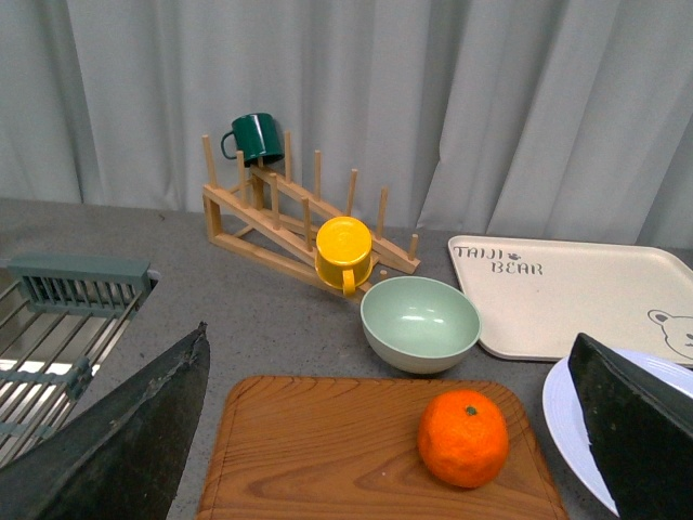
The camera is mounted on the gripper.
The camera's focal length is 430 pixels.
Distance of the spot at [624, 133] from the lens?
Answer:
It's roughly 0.670 m from the lens.
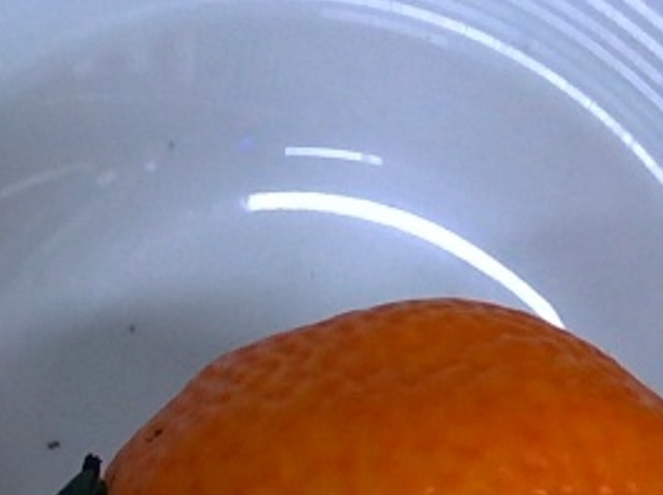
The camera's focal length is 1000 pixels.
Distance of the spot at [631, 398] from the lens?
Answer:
It's roughly 0.089 m from the lens.
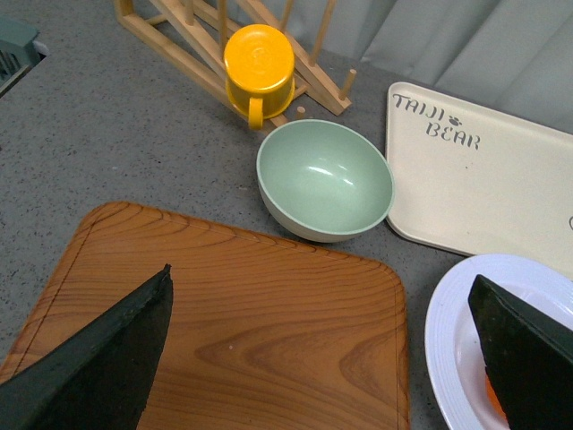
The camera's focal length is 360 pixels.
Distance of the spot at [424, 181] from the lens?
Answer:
It's roughly 0.445 m from the lens.
